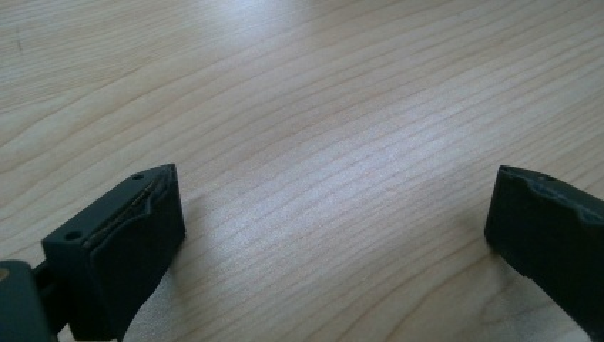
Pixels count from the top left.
- the surface at (556, 76)/the surface at (264, 208) farther from lens: the surface at (556, 76)
- range the surface at (556, 76) to the surface at (83, 181): 179 millimeters
- the surface at (248, 154) depth (from camera): 107 millimeters
